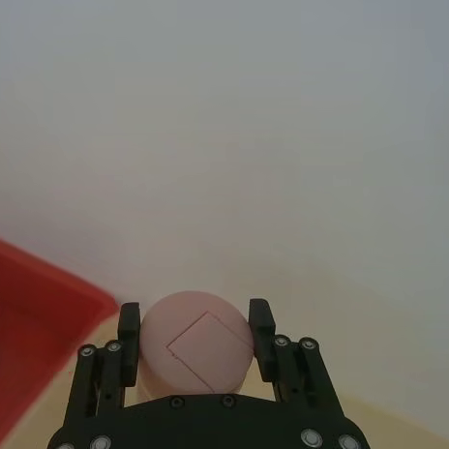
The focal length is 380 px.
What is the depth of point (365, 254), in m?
0.24
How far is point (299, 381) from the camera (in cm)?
13.3
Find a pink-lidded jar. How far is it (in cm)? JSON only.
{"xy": [192, 349], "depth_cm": 14.6}
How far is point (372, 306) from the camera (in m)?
0.26
